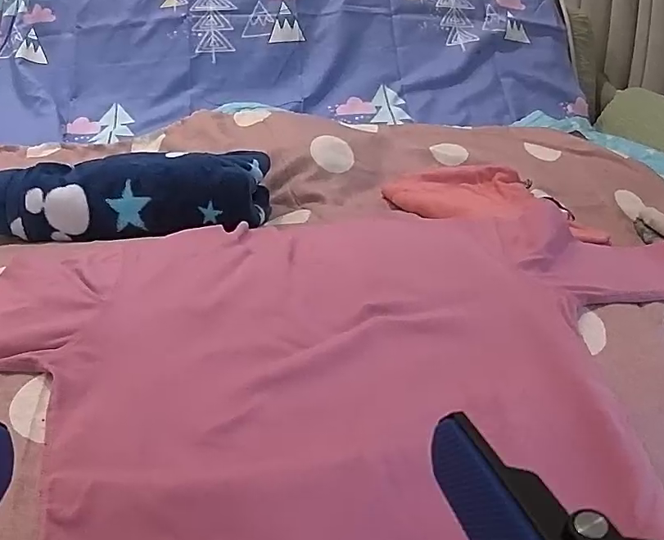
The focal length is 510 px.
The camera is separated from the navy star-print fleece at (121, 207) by 20.8 in.
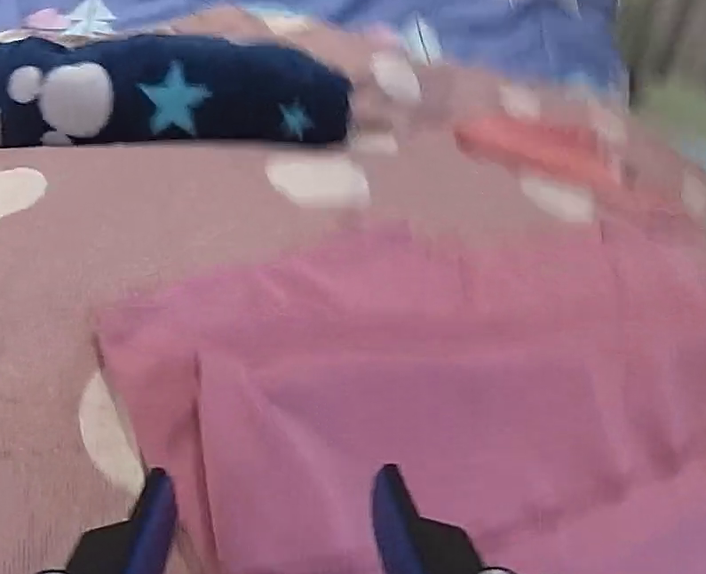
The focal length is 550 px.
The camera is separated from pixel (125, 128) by 14.9 in.
